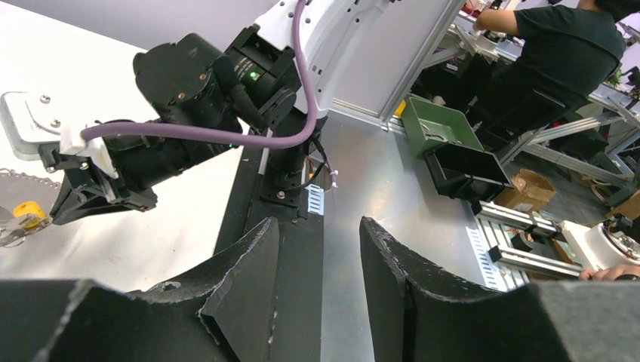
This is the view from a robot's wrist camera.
The length of the black bin at (469, 177) is what? -> I'd guess 19.9 centimetres.
Work out whether the black bin at (469, 177) or the green bin at (436, 124) is the more distant one. -> The more distant is the green bin.
